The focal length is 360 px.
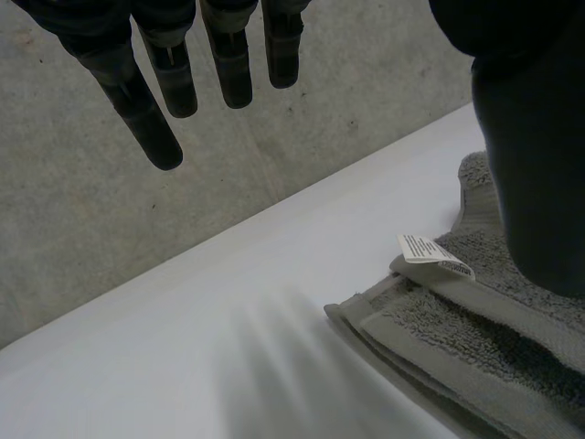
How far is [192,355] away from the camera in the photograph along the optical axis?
322 mm

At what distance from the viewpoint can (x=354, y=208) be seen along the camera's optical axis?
1.641 feet

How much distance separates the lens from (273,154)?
69.9cm

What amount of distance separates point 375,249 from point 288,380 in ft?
0.548

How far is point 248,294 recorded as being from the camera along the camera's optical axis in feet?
1.277

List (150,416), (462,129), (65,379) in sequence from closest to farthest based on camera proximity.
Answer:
(150,416) < (65,379) < (462,129)

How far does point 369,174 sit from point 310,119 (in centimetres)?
18.0

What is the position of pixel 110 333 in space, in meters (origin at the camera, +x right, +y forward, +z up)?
(-0.232, 0.451, -0.140)

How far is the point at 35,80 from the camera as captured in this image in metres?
0.553

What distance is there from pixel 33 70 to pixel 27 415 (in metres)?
0.491

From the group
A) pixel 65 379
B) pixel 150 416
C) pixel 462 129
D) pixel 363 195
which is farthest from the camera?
pixel 462 129

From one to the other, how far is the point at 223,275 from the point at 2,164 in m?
0.409

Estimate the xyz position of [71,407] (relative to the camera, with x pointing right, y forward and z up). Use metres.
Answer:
(-0.203, 0.326, -0.170)

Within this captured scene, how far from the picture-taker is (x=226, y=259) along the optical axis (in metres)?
0.528

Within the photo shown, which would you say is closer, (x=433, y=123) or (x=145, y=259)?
(x=145, y=259)

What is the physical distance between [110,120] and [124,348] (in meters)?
0.390

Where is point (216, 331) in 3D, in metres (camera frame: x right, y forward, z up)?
(-0.074, 0.345, -0.105)

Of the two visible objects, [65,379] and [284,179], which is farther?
[284,179]

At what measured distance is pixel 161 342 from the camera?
0.368 metres

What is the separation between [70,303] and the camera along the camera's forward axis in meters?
0.626

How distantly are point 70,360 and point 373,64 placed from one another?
0.721m

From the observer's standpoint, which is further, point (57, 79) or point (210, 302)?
point (57, 79)

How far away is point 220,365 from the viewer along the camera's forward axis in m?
0.293
